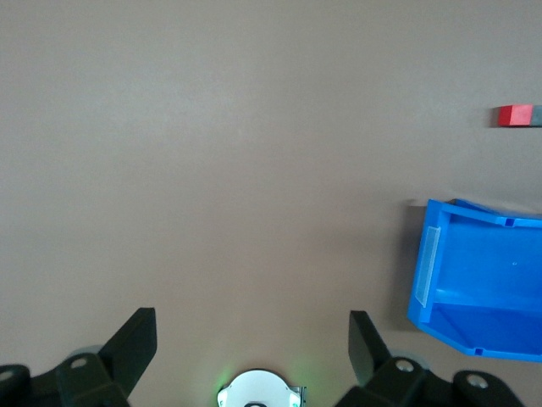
sensor-to-red cube at (513, 114) distance = 576 millimetres.
pixel (413, 47) depth from viewpoint = 596 millimetres.
pixel (118, 183) camera depth = 671 millimetres.
pixel (456, 135) or pixel (272, 337) farther away = Pixel (272, 337).
